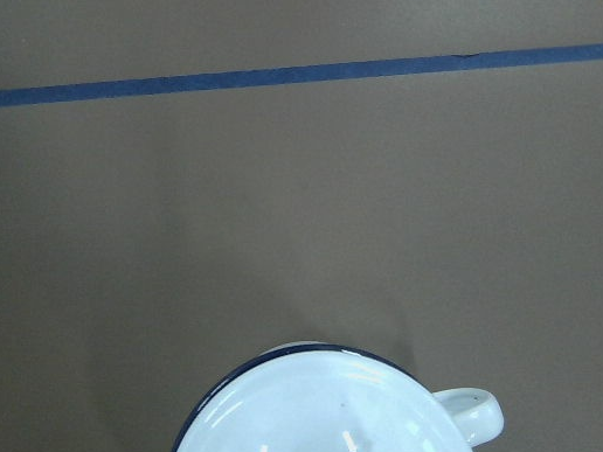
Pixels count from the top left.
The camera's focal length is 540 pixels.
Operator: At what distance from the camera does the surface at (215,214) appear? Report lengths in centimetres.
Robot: 30.4 centimetres
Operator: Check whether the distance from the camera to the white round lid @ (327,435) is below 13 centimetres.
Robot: No
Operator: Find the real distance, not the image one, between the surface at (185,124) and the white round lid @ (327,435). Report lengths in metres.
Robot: 0.190 metres
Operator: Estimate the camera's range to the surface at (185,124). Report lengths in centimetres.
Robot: 30.9 centimetres
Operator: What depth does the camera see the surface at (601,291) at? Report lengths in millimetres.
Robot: 304 millimetres
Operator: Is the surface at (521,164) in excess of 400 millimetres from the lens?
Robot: No
